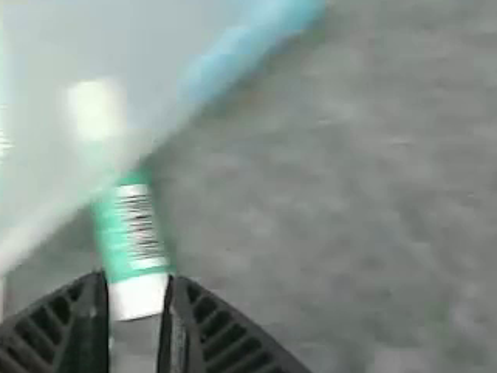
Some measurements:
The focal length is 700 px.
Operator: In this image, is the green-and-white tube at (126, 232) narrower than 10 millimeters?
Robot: No.
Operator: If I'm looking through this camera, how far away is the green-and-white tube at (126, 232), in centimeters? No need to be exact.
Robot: It's 24 centimeters away.
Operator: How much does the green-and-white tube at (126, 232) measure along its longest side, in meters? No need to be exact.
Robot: I make the green-and-white tube at (126, 232) about 0.05 meters.
